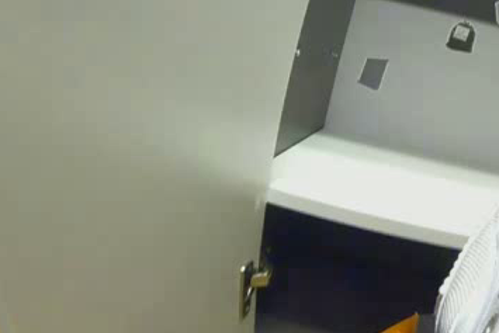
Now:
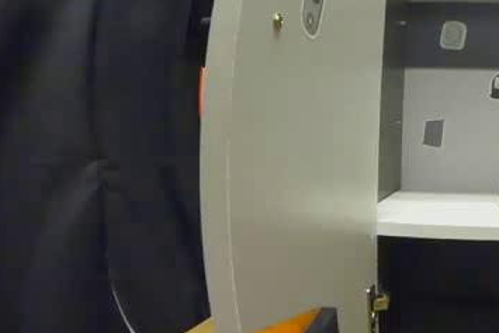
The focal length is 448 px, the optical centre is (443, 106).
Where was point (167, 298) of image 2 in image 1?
hidden
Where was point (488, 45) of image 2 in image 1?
out of view
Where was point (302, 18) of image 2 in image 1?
out of view
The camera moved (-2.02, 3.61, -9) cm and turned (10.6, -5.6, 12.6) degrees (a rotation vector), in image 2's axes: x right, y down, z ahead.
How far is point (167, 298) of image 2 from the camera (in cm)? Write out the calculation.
Match in image 1: hidden, so can't triangulate
Estimated depth ≈ 82.3 cm
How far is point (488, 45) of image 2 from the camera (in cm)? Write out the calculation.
Match in image 1: out of view, so can't triangulate
Estimated depth ≈ 71.6 cm
